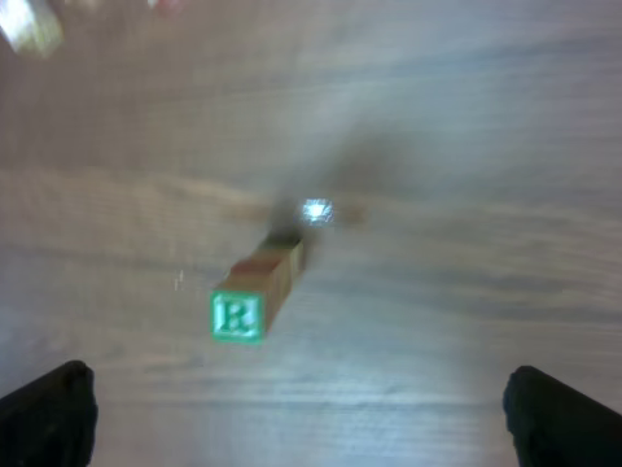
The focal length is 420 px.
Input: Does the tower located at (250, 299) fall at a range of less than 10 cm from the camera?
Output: No
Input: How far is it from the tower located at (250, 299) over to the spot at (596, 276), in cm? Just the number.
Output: 26.1
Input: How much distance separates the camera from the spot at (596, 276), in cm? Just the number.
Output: 31.3
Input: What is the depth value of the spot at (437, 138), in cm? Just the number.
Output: 31.1
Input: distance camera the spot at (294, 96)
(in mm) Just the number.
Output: 321
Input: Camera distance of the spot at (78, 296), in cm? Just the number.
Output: 38.9
